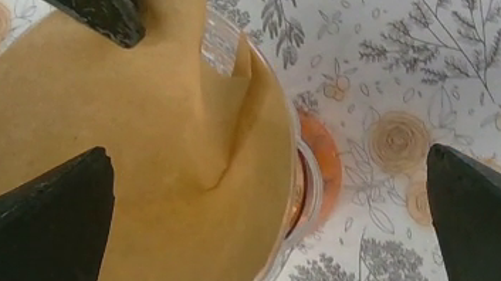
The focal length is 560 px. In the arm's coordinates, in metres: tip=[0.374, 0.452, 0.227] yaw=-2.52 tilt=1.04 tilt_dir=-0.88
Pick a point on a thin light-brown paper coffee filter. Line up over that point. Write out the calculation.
Thin light-brown paper coffee filter: at (197, 141)
Where the gripper would land: (267, 163)
Error right in the picture: about -0.024 m
Error up in the picture: about 0.009 m
Picture right, in the arm's axes = (cos(yaw), sin(yaw)) = (cos(-2.52), sin(-2.52)) = (-0.813, -0.582)
Picture up, in the arm's axes = (-sin(yaw), cos(yaw)) = (0.582, -0.813)
Move = error right * picture right + error up * picture up = -0.024 * (-0.813, -0.582) + 0.009 * (0.582, -0.813) = (0.025, 0.007) m
Target = tip + move = (0.374, 0.452) + (0.025, 0.007) = (0.399, 0.459) m
Distance to move = sqrt(0.025^2 + 0.007^2) = 0.026 m
Lined up before the move (within 0.02 m)? 0.026 >= 0.02, so no
